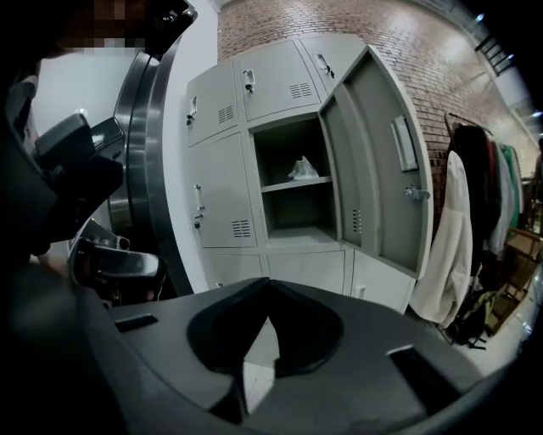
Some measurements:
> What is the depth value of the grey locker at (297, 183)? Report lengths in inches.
Looks like 17.5 inches.
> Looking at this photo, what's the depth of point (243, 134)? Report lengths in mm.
Roughly 413 millimeters from the viewpoint.
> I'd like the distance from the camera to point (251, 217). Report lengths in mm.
The depth is 450 millimeters.
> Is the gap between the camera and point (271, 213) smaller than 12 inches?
no
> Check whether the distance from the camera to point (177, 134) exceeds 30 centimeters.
yes
